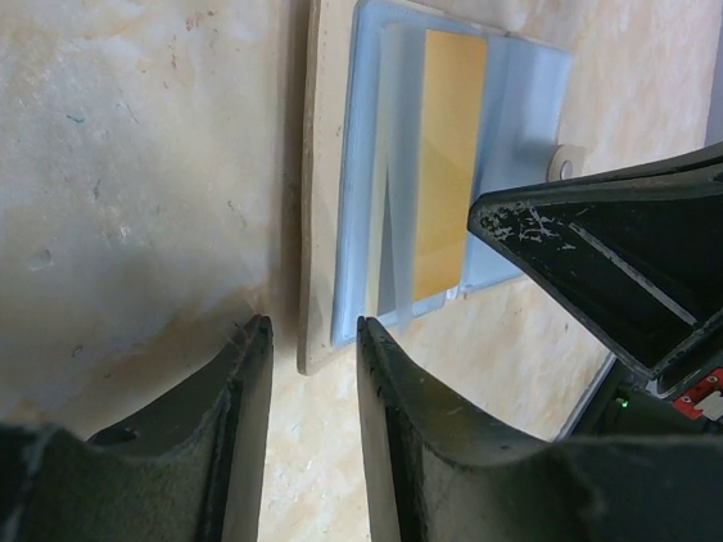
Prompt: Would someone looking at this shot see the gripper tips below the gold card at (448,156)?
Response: Yes

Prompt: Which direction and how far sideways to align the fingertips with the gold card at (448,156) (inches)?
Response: Right 1.8 in

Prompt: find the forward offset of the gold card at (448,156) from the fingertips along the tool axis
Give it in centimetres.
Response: 6.6 cm

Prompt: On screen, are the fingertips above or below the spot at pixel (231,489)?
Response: Above

